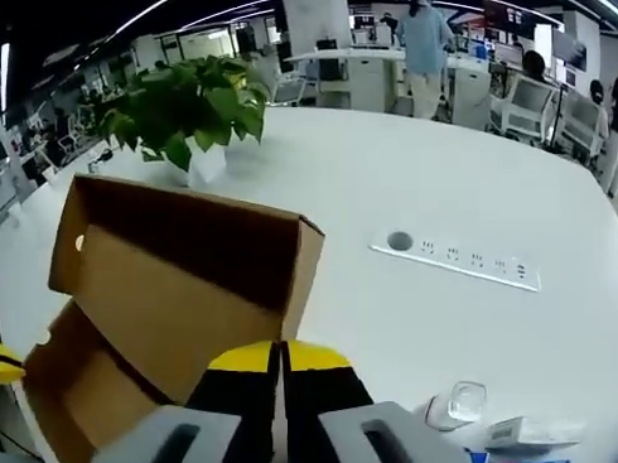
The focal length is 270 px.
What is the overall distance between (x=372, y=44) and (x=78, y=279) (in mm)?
5449

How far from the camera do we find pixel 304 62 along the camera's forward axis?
3.734 m

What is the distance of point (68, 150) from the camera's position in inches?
131.24

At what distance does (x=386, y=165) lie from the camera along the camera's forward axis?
0.561 m

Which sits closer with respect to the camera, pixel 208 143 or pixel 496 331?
pixel 496 331

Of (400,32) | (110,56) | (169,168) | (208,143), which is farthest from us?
(110,56)

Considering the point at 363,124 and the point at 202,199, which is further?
the point at 363,124

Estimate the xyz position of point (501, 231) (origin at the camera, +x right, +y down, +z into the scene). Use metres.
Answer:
(0.343, 0.002, 0.382)

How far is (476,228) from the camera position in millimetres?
393

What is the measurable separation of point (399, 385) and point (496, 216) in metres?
0.358

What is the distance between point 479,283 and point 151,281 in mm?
397

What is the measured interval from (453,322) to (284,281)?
246 mm

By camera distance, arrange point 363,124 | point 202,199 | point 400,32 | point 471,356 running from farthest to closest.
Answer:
1. point 400,32
2. point 363,124
3. point 471,356
4. point 202,199

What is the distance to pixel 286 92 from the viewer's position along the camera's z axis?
2440 millimetres

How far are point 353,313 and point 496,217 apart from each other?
1.096 ft

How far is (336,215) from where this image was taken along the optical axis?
0.452m

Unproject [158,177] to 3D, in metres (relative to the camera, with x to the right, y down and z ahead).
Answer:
(-0.416, -0.151, 0.645)

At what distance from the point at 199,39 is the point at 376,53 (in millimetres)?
4215

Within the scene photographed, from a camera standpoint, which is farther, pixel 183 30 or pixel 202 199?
pixel 183 30

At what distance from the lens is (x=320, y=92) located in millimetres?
3760

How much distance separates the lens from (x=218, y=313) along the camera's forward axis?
0.167m

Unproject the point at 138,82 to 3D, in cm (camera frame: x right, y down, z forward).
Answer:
(-32.1, -29.0, 37.5)

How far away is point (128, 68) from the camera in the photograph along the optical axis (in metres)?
4.139
